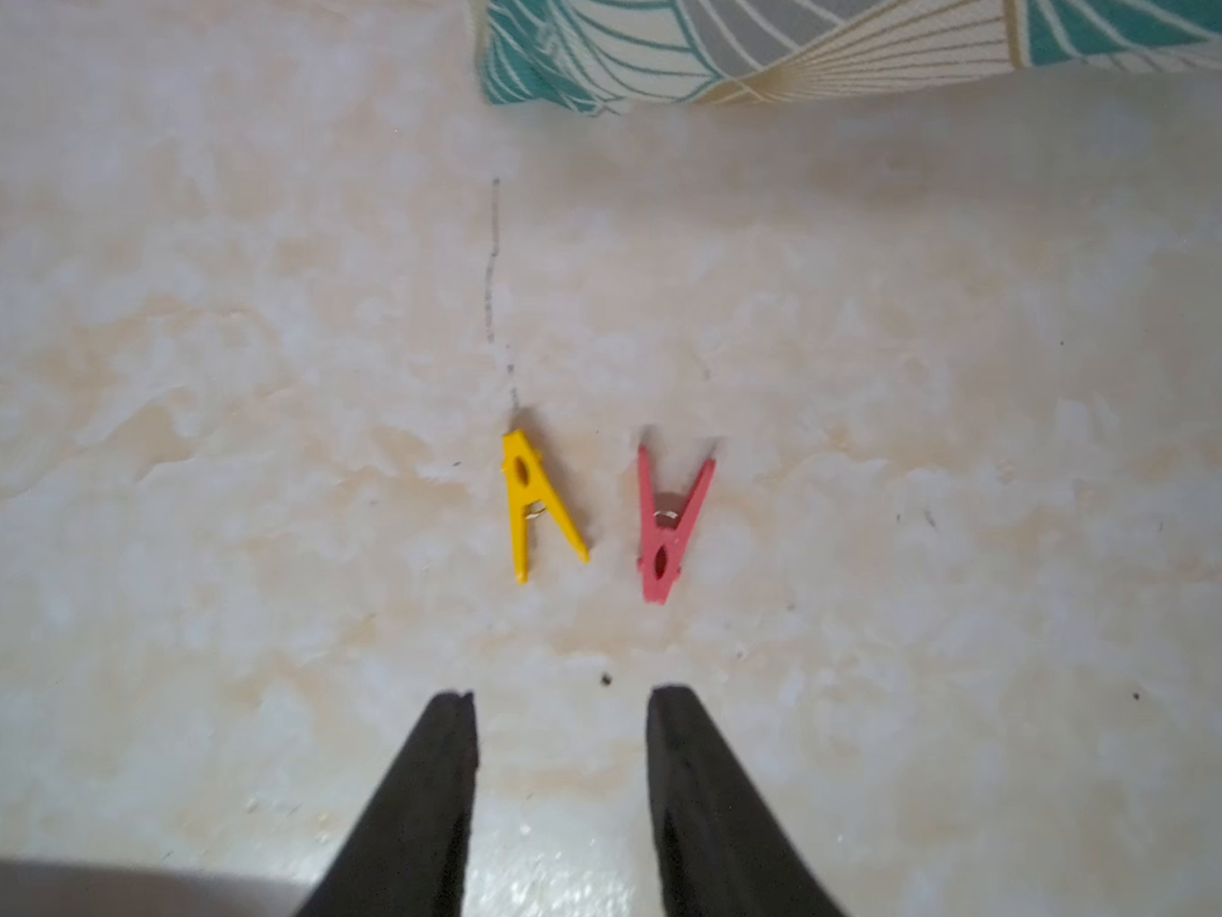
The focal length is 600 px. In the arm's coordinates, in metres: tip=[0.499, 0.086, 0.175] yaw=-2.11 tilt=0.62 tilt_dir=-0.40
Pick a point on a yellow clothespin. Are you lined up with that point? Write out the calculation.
Yellow clothespin: at (532, 509)
Going straight down, the gripper lands at: (591, 590)
Offset right in the picture: about -0.023 m
Offset up in the picture: about 0.031 m
Picture right, in the arm's axes = (cos(yaw), sin(yaw)) = (cos(-2.11), sin(-2.11)) = (-0.513, -0.858)
Picture up, in the arm's axes = (-sin(yaw), cos(yaw)) = (0.858, -0.513)
Move = offset right * picture right + offset up * picture up = -0.023 * (-0.513, -0.858) + 0.031 * (0.858, -0.513) = (0.038, 0.004) m
Target = tip + move = (0.499, 0.086) + (0.038, 0.004) = (0.537, 0.090) m
Length of the move = sqrt(0.038^2 + 0.004^2) = 0.038 m
Lined up (within 0.02 m)? 0.038 >= 0.02, so no
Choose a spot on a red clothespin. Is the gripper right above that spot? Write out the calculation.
Red clothespin: at (667, 532)
Going straight down, the gripper lands at: (591, 590)
Offset right in the picture: about 0.029 m
Offset up in the picture: about 0.023 m
Picture right, in the arm's axes = (cos(yaw), sin(yaw)) = (cos(-2.11), sin(-2.11)) = (-0.513, -0.858)
Picture up, in the arm's axes = (-sin(yaw), cos(yaw)) = (0.858, -0.513)
Move = offset right * picture right + offset up * picture up = 0.029 * (-0.513, -0.858) + 0.023 * (0.858, -0.513) = (0.005, -0.037) m
Target = tip + move = (0.499, 0.086) + (0.005, -0.037) = (0.504, 0.049) m
Length of the move = sqrt(0.005^2 + (-0.037)^2) = 0.037 m
Lined up (within 0.02 m)? 0.037 >= 0.02, so no
